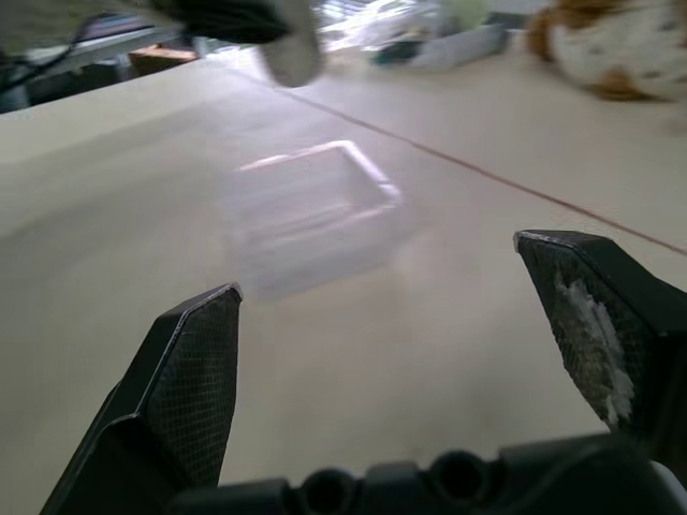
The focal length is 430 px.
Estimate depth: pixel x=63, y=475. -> approx. 55 millimetres
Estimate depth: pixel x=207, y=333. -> approx. 82 millimetres
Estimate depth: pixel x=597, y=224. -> approx. 232 millimetres
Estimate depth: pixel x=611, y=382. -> approx. 66 millimetres
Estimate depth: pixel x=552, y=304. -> approx. 85 millimetres
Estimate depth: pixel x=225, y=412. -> approx. 82 millimetres
